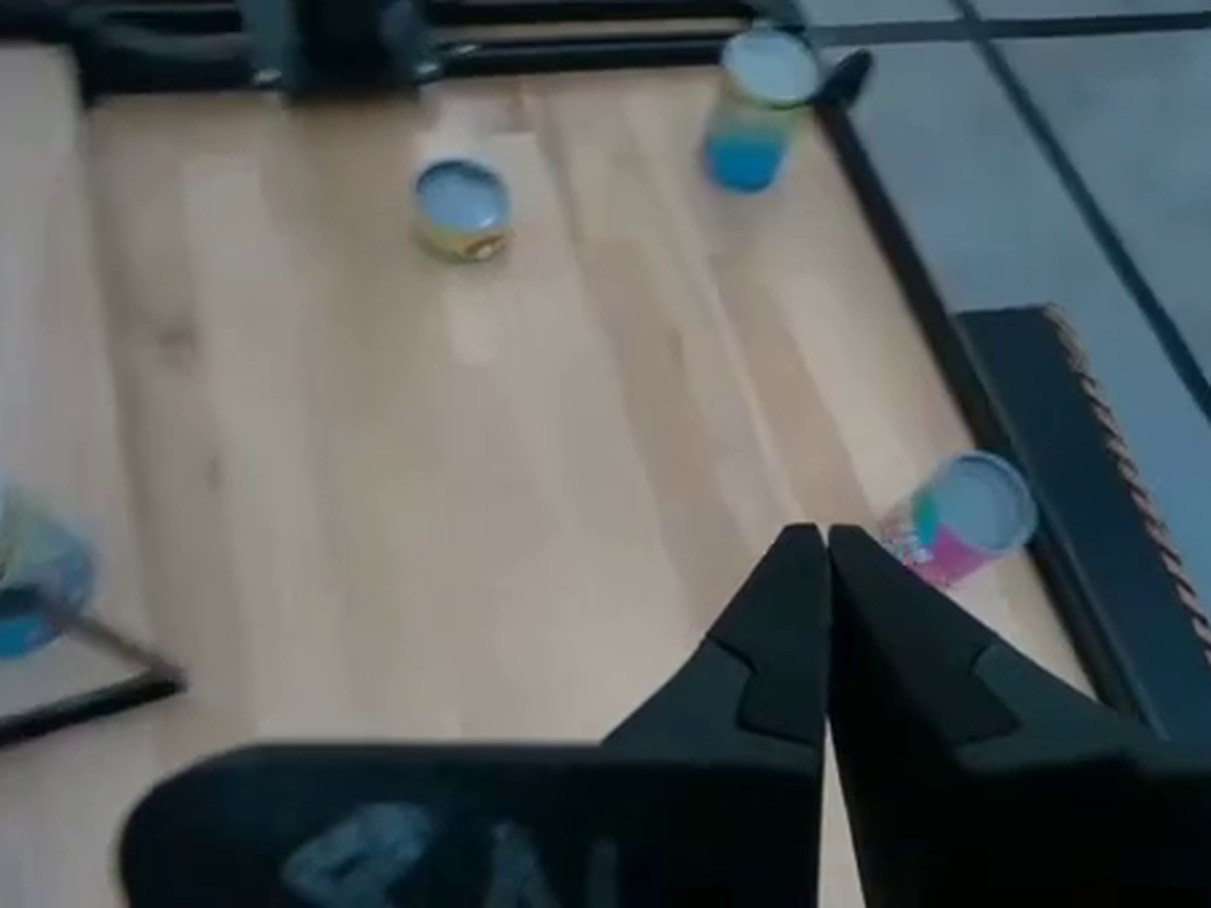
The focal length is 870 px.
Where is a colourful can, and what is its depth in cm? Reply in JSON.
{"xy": [960, 523], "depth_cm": 50.5}
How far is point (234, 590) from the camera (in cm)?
46.4
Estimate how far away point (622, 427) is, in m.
0.565
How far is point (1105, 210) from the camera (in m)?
2.113
